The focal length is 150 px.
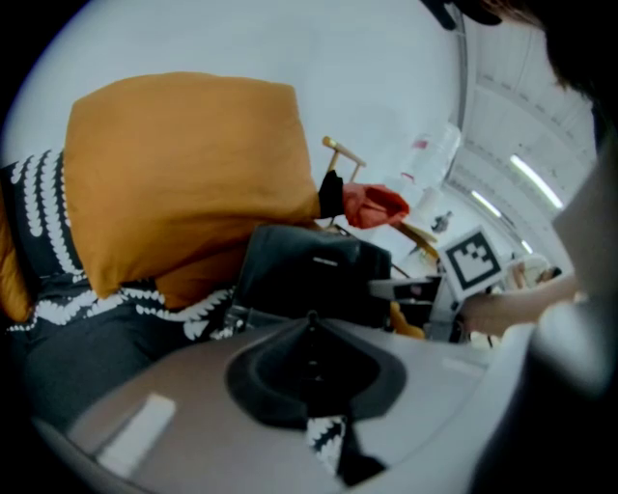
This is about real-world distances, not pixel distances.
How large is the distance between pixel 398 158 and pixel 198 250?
45.27 inches

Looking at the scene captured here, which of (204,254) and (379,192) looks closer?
(204,254)

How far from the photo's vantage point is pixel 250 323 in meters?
0.170

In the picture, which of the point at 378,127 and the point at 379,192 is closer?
the point at 379,192

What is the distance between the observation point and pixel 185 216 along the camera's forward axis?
0.544ft

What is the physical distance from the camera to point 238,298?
187 mm

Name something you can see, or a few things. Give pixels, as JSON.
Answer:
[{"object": "wall", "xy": [291, 47]}]

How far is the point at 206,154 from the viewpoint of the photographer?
0.166 m

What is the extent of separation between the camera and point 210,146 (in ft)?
0.548

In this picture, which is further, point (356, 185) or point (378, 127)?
point (378, 127)

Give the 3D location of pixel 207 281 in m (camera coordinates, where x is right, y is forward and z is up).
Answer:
(-0.200, 0.244, -0.064)

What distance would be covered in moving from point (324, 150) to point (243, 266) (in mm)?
529

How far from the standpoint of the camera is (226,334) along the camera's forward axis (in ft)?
0.518

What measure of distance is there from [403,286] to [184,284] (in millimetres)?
361

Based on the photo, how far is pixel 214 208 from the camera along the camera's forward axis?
0.629 ft

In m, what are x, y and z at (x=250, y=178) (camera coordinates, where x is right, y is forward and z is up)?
(-0.100, 0.220, 0.117)

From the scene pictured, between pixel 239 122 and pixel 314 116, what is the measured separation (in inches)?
12.44

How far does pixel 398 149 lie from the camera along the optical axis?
0.799 meters
